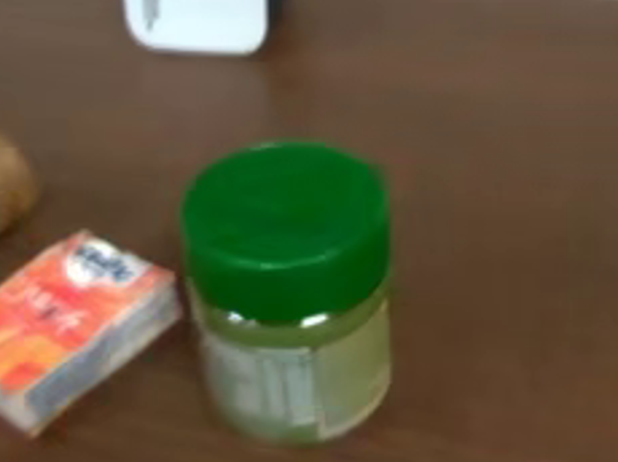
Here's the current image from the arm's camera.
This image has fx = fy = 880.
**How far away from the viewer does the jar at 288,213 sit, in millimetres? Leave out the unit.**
270

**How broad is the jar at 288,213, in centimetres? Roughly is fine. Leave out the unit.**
6

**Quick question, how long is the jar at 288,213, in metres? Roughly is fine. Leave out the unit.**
0.10

